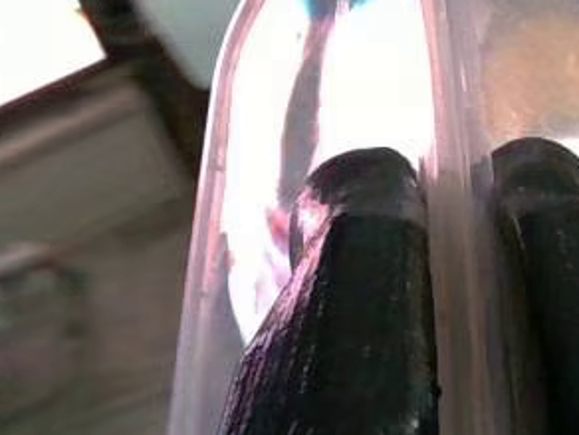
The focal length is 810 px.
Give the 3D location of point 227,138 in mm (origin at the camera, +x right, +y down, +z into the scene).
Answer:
(-17, -22, 226)

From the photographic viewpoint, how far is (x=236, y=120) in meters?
0.224

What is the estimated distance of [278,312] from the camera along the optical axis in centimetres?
7.2

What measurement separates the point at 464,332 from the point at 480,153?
0.024 metres

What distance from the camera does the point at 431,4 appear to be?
0.347 ft

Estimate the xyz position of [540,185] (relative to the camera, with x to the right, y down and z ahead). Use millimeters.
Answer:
(26, -3, 82)

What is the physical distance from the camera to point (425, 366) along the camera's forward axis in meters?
0.063

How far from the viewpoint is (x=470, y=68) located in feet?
0.328

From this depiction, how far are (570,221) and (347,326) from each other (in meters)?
0.024

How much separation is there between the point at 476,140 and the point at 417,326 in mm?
36

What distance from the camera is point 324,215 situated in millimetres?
78

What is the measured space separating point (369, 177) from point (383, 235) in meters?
0.013

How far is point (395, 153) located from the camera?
8.9 centimetres

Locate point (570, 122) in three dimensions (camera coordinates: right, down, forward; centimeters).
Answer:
(4.6, -1.6, 12.8)

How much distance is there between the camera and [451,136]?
9.4cm

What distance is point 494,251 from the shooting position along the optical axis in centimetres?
8.1
